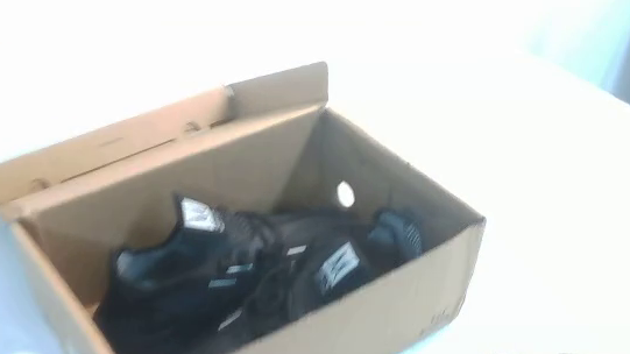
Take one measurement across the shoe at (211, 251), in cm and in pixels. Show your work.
Real size ≈ 10.2 cm
Edges: (174, 200), (245, 298)
Apparent size = √((245 - 174)² + (298 - 200)²) = 121 px
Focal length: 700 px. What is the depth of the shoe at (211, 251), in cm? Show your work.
Depth = focal length · real size / apparent size = 700 · 10.2 / 121 = 59.0 cm
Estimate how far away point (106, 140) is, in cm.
76.9
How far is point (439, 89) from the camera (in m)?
0.928
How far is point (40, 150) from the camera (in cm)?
74.3
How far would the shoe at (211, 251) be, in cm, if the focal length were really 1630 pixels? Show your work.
Depth = focal length · real size / apparent size = 1630 · 10.2 / 121 = 137.4 cm
